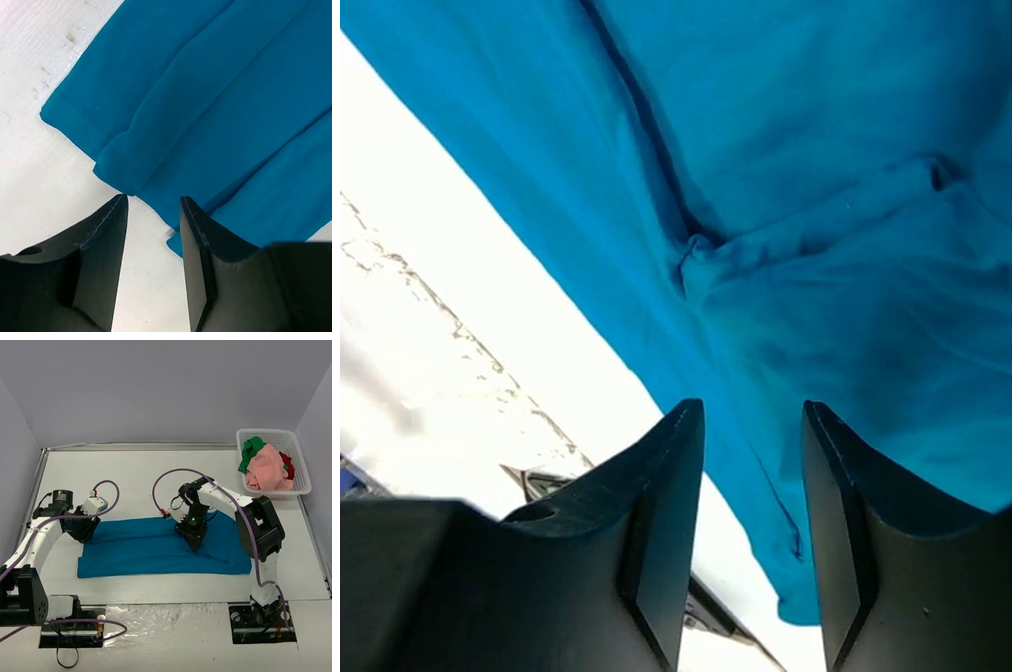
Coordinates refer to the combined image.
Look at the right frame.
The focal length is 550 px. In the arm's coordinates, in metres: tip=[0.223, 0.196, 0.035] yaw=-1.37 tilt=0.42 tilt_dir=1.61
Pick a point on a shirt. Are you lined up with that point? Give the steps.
Shirt: pixel (897, 238)
Where the gripper would land: (778, 360)
Gap right in the picture ≈ 0.026 m
Gap up in the picture ≈ 0.048 m
Picture right, in the arm's axes = (cos(yaw), sin(yaw)) = (cos(-1.37), sin(-1.37)) = (0.199, -0.980)
Picture up, in the arm's axes = (-sin(yaw), cos(yaw)) = (0.980, 0.199)
Move = gap right · picture right + gap up · picture up = 0.026 · (0.199, -0.980) + 0.048 · (0.980, 0.199) = (0.052, -0.016) m
New position = tip + move = (0.223, 0.196) + (0.052, -0.016) = (0.275, 0.180) m
Distance to move = √(0.052² + (-0.016)²) = 0.054 m
Lined up (within 0.02 m)? 0.054 ≥ 0.02, so no
